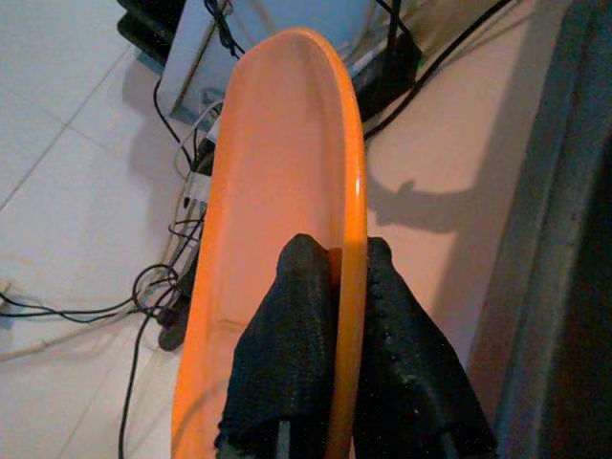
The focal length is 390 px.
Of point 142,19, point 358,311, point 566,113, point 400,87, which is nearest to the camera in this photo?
point 358,311

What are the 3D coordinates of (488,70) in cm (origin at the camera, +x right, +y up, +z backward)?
(14.4, 11.9, -30.0)

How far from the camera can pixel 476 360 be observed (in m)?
0.180

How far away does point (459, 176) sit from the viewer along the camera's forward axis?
0.872ft

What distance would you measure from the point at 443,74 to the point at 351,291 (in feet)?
1.132

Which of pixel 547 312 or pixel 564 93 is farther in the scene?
pixel 564 93

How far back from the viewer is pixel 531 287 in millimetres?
178

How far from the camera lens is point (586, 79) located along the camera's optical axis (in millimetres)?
215

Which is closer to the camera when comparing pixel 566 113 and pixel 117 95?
pixel 566 113

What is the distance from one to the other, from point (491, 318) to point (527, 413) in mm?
45

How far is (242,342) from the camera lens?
2.71 inches

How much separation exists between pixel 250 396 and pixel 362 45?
15.96 inches

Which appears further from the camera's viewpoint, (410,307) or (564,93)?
(564,93)

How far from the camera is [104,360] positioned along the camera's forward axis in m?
0.647

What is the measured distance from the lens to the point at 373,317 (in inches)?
2.62

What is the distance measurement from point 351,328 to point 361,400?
0.012 m

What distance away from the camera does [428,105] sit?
34.9cm

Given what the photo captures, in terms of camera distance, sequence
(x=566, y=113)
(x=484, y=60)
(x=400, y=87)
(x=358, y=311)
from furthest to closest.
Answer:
1. (x=400, y=87)
2. (x=484, y=60)
3. (x=566, y=113)
4. (x=358, y=311)

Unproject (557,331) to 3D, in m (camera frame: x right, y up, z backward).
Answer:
(0.106, -0.046, -0.160)

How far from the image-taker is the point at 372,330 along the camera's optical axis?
65 mm

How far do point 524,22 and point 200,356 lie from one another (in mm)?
331

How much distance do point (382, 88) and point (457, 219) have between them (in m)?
0.195

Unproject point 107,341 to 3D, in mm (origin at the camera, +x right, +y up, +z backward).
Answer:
(-332, -202, -651)
